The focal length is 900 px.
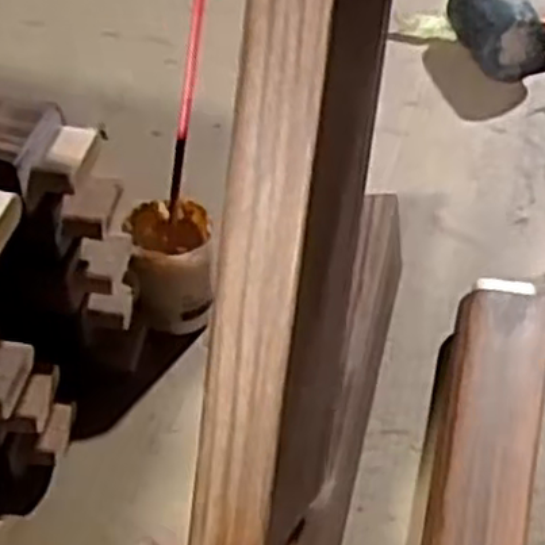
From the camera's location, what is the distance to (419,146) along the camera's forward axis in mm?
867

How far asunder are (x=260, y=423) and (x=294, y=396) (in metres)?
0.020

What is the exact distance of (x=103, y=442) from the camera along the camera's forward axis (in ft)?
1.974

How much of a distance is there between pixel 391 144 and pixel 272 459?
0.542 metres

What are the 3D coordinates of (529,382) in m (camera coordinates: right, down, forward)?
(0.173, 0.073, 0.596)

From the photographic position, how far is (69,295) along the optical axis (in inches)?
22.33

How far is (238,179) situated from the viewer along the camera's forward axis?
37.1 cm

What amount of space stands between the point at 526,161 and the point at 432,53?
7.71 inches

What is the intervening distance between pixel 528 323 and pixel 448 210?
18.5 cm

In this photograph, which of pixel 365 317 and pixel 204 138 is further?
pixel 204 138

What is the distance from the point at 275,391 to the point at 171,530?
217 mm

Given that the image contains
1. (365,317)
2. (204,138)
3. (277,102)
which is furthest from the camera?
(204,138)

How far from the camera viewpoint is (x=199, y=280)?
634 mm

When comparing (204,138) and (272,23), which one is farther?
(204,138)

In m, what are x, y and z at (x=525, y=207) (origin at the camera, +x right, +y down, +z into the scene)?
(0.224, -0.056, 0.805)

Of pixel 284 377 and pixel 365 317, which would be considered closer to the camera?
pixel 284 377

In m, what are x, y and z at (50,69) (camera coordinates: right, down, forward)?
(-0.221, -0.198, 0.961)

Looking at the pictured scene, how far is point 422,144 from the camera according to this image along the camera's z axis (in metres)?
0.873

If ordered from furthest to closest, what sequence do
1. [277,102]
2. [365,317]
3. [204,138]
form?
[204,138] > [365,317] > [277,102]

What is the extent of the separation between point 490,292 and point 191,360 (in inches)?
8.87

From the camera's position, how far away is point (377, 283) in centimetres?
62.6

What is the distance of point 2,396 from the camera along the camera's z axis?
19.60 inches

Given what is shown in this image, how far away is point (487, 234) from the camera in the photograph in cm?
77.6
